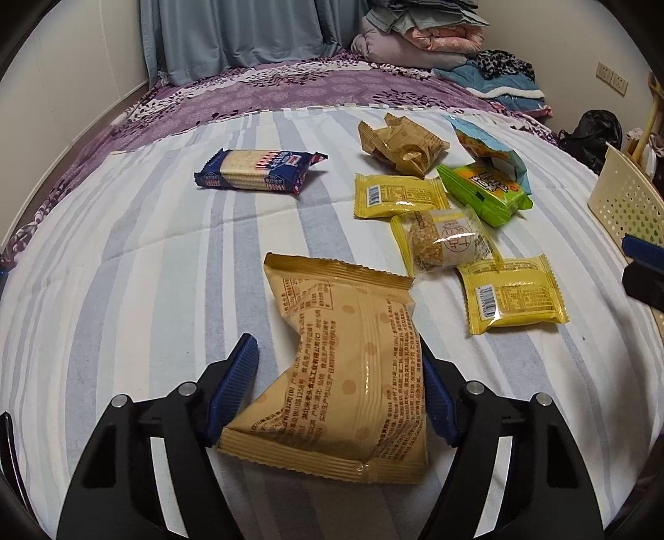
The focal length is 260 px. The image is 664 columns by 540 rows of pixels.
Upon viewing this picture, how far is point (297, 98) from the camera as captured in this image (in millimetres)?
598

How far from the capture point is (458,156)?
25.3 centimetres

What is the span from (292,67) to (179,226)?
3.752 feet

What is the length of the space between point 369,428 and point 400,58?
143.2 centimetres

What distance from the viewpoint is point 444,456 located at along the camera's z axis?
0.292 feet

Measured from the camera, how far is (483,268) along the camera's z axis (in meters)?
0.142

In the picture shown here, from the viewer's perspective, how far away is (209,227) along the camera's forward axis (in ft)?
0.597

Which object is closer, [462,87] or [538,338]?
[538,338]

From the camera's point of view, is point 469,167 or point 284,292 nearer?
point 284,292

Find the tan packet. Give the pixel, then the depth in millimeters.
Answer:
(345,374), 78 millimeters

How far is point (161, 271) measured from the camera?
15.6cm

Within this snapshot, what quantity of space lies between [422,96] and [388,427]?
927mm

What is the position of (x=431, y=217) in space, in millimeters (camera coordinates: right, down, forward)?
(66, -35, 153)

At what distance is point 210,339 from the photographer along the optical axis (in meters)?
0.128

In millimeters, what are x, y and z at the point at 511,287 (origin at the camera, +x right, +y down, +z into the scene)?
(114, 9, 130)

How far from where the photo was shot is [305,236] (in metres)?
0.174

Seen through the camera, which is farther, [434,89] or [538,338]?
[434,89]

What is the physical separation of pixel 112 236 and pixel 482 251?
0.318m
